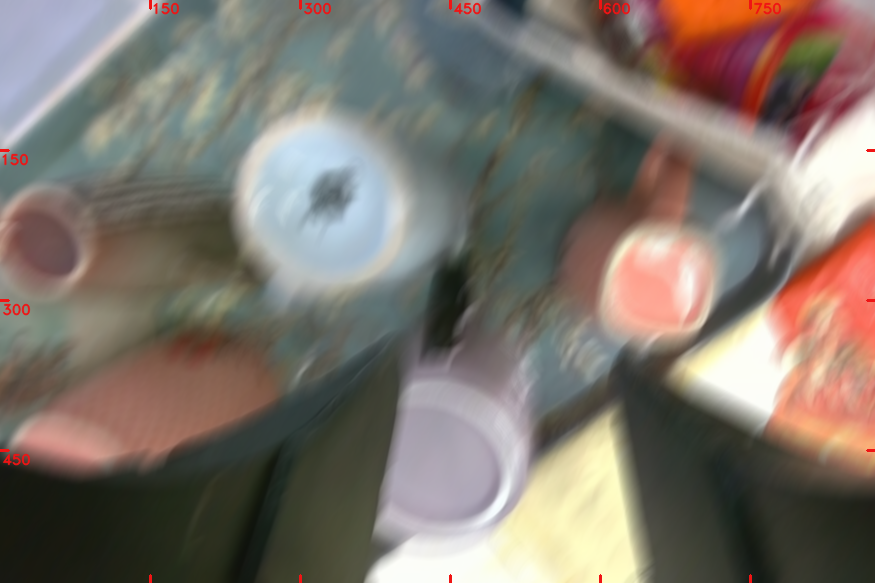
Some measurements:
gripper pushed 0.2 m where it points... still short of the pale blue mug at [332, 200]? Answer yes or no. No
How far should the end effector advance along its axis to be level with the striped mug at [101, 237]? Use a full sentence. Measured along the approach axis, the fingertips are short of the striped mug at [101, 237] by 0.074 m.
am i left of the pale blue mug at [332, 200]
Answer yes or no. No
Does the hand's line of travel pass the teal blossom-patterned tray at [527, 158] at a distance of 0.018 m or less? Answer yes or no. No
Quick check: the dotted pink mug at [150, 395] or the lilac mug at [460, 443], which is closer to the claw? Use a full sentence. Considering the dotted pink mug at [150, 395] and the lilac mug at [460, 443], the one nearest the gripper tips turns out to be the lilac mug.
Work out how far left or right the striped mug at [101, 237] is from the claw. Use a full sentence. The lateral offset of the striped mug at [101, 237] from the gripper fingertips is 0.166 m left.
